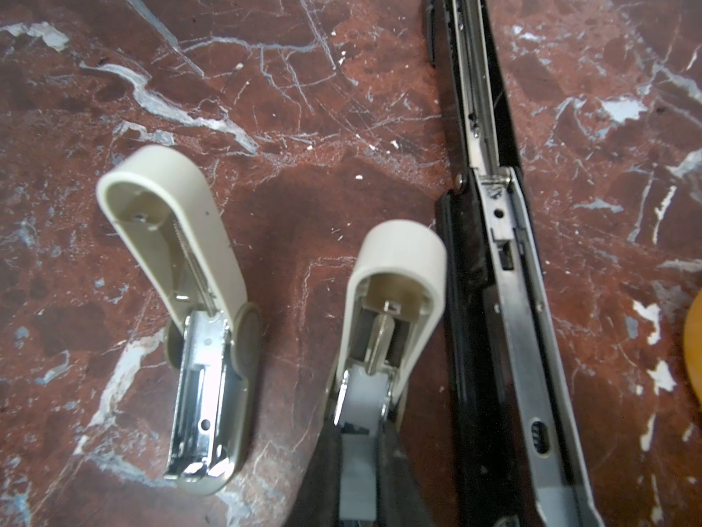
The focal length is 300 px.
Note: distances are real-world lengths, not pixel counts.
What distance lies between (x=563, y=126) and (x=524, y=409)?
0.136 metres

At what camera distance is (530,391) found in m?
0.094

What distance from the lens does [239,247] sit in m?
0.142

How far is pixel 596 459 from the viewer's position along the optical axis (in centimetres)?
11.2

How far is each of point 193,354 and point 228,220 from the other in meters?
0.062

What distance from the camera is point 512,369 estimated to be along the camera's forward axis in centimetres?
9.1

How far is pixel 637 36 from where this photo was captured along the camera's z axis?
166 millimetres

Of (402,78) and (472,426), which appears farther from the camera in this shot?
(402,78)

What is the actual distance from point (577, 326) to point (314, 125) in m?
0.153

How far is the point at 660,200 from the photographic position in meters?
0.139

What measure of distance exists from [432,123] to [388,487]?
0.496 feet

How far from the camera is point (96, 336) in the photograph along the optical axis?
134 mm

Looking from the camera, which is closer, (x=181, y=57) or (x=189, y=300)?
(x=189, y=300)

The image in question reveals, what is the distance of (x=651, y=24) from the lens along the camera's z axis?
168 mm

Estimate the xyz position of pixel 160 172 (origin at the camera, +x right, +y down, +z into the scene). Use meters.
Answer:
(-0.048, -0.021, 0.075)

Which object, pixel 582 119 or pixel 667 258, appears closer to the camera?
pixel 667 258

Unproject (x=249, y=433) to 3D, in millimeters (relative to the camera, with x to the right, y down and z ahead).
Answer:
(-41, 65, 121)

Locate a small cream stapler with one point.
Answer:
(393, 292)
